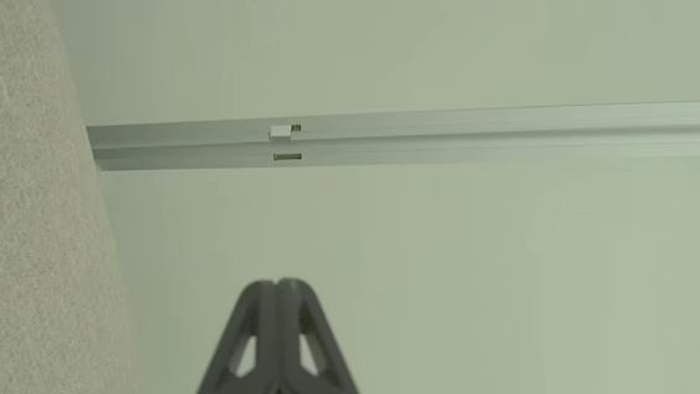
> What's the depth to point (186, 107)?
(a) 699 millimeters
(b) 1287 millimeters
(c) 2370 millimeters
a
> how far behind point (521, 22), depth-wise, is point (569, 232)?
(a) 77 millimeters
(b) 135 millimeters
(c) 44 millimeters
b
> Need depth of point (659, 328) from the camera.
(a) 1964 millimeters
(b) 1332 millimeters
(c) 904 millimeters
c
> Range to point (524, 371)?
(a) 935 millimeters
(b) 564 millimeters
a
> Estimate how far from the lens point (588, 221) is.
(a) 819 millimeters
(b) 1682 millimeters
a
